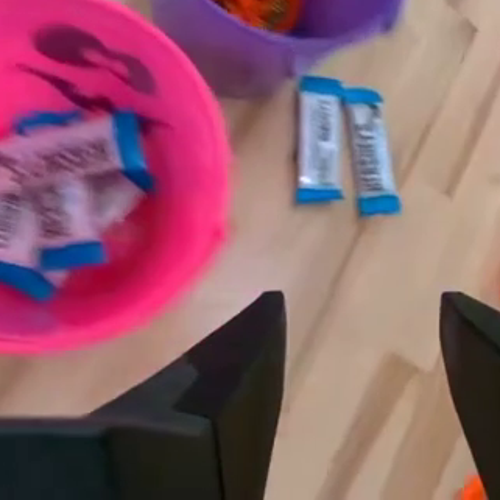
Question: If the gripper were moved to the right, would it end up farther from the purple bucket located at (285, 3)? Return a boolean.
Answer: true

Question: Suppose the gripper extends 0.4 metres forward. Do the fingertips end up short of the point level with the purple bucket located at (285, 3)? Return a boolean.
Answer: false

